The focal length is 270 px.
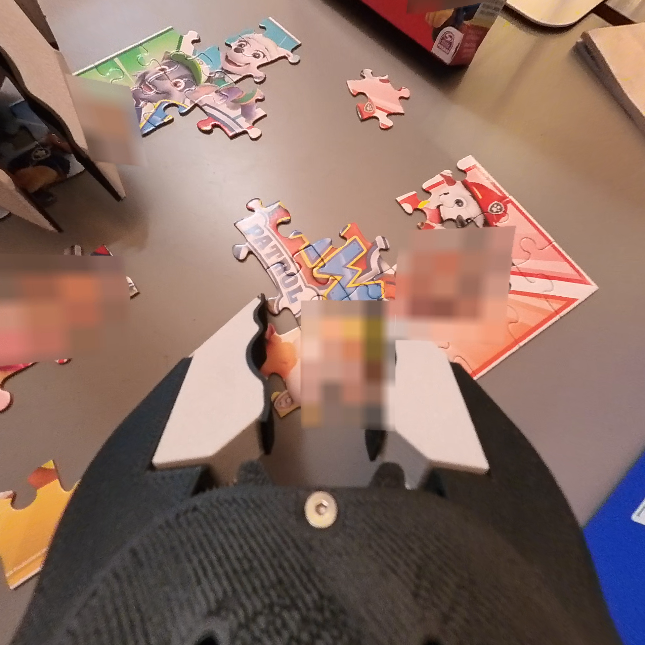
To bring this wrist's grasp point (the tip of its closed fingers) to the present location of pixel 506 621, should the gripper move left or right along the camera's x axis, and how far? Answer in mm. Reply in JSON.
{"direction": "right", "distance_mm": 26}

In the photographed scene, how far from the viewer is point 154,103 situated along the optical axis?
19.1 centimetres

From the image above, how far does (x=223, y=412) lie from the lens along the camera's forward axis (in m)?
0.07

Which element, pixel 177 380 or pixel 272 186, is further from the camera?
pixel 272 186

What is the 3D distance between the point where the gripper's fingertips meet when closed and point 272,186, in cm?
8.5

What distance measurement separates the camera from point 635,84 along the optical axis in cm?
20.4

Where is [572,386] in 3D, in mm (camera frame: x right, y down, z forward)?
(137, 35, 148)

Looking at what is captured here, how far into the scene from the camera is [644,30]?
220 mm

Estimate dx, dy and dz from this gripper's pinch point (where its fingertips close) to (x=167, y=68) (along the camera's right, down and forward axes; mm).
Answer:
(-115, -174, 48)

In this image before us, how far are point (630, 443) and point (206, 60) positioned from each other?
1.197 ft

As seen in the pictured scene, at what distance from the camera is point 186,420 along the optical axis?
70 mm

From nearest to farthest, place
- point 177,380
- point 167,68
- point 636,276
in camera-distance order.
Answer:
point 177,380, point 636,276, point 167,68

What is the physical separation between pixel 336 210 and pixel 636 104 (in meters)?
0.24

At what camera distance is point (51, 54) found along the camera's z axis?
125 mm

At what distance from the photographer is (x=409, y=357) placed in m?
0.09

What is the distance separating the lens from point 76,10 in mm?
212

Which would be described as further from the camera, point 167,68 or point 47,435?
point 167,68

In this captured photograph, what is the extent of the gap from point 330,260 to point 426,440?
0.395 ft

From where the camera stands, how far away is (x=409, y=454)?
66mm

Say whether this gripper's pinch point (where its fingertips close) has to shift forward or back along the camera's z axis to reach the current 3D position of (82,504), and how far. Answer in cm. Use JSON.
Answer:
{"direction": "back", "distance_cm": 9.9}

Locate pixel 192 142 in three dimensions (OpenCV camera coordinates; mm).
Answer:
(-88, -123, 184)

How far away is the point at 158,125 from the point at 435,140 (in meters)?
0.19

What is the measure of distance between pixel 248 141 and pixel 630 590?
0.947ft

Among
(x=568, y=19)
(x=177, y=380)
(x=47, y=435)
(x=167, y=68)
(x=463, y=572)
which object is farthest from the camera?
(x=568, y=19)

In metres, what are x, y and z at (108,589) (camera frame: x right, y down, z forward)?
(-0.032, 0.040, 0.041)

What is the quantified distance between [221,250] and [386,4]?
0.718ft

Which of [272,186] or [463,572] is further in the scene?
[272,186]
